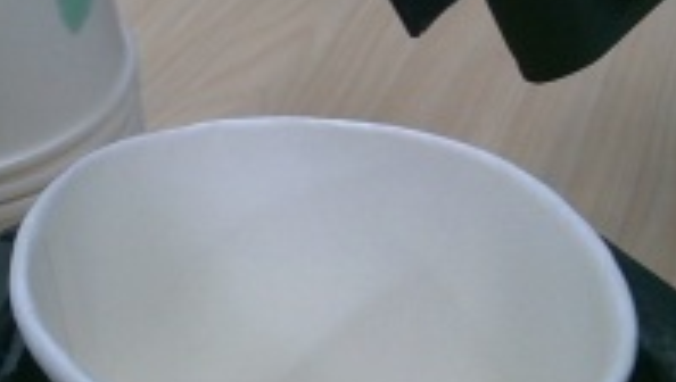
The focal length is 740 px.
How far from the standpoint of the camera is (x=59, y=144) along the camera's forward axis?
0.133 metres

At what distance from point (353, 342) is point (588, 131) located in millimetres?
237

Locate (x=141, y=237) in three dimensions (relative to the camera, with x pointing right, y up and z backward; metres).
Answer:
(-0.026, -0.006, -0.093)

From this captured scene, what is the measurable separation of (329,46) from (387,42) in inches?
1.11

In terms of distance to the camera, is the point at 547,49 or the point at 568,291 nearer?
the point at 568,291

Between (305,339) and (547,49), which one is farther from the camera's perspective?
(547,49)

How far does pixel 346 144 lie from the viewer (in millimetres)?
100

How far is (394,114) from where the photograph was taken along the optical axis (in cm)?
31.8

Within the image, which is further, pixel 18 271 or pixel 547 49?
pixel 547 49

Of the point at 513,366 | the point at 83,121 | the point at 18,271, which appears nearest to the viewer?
the point at 18,271

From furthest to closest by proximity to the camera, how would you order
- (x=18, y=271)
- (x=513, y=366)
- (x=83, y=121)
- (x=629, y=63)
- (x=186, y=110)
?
(x=629, y=63) → (x=186, y=110) → (x=83, y=121) → (x=513, y=366) → (x=18, y=271)

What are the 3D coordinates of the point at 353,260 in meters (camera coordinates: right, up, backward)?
(0.002, -0.010, -0.105)

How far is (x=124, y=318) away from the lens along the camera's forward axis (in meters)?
0.093

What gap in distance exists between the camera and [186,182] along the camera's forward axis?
3.79 inches

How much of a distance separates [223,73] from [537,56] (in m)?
0.209

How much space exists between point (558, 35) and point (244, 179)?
0.067 meters

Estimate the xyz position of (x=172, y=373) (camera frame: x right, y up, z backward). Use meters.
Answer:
(-0.024, -0.026, -0.103)

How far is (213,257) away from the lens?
102 millimetres

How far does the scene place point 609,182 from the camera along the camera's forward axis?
0.980 ft

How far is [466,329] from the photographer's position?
0.321ft

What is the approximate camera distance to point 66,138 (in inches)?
5.27
